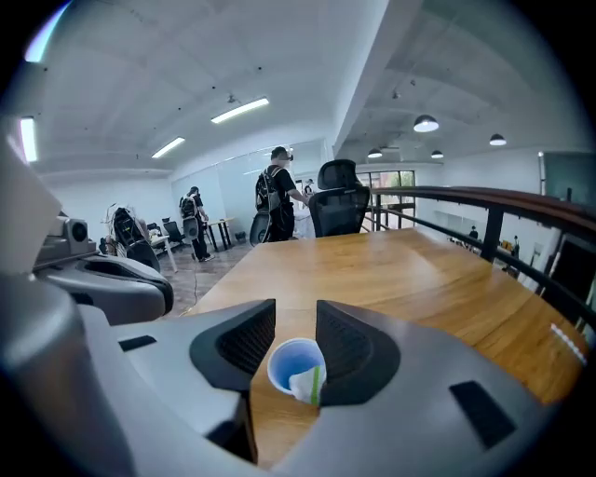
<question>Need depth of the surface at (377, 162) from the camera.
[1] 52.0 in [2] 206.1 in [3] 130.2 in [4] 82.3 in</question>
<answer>2</answer>
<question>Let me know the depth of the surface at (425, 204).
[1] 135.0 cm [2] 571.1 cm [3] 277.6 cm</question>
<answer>2</answer>
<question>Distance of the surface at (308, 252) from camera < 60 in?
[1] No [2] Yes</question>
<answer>2</answer>
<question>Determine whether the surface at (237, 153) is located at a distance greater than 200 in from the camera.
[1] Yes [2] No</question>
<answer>2</answer>
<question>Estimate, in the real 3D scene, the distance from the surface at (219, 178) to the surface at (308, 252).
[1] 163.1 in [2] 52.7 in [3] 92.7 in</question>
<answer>1</answer>
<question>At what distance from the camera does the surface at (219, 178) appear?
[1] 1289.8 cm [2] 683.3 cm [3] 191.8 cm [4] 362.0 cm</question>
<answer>4</answer>
